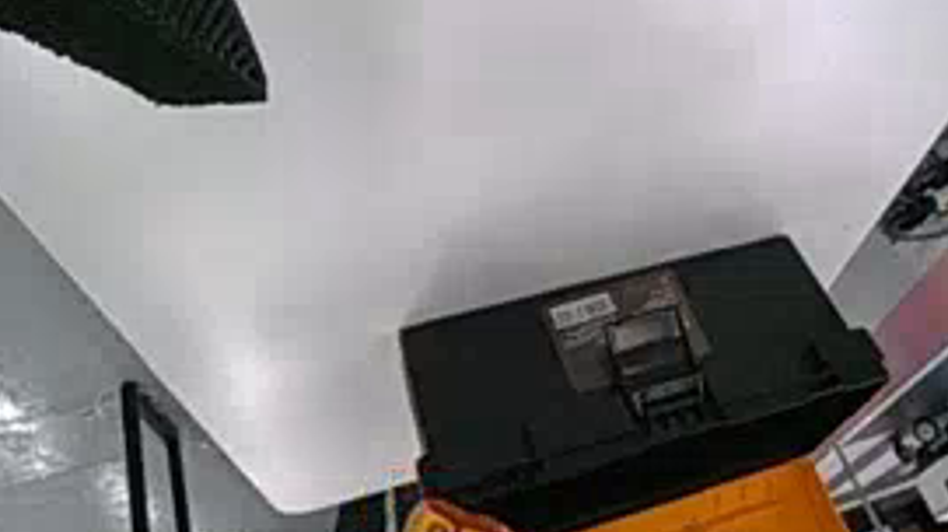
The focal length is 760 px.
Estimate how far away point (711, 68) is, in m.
0.430
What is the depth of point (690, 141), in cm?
48.3
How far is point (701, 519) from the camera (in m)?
0.705
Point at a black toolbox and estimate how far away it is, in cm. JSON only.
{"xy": [613, 393], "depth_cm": 53.5}
